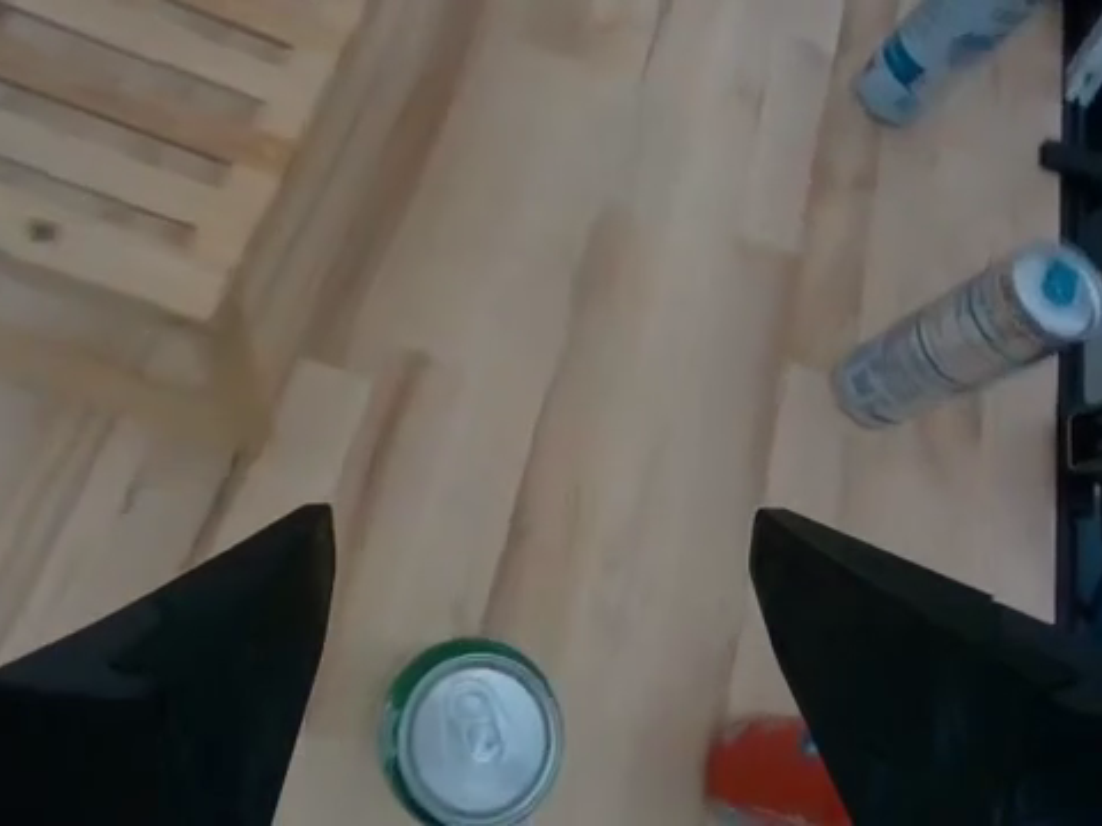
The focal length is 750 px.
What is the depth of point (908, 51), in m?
0.500
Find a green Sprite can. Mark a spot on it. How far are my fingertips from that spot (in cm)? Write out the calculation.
Where the fingertips would meet: pixel (563, 550), depth ≈ 11.0 cm
Green Sprite can: pixel (471, 721), depth ≈ 24.5 cm
Forward = object depth - fingertip depth = 24.5 - 11.0 = 13.5 cm
Right of the fingertips ≈ -1.8 cm
Down from the fingertips ≈ 8.0 cm
Straight-line distance = √(forward² + right² + down²) = √(13.5² + (-1.8)² + 8.0²) = 15.8 cm
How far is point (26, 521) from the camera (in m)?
0.349
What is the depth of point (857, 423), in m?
0.457
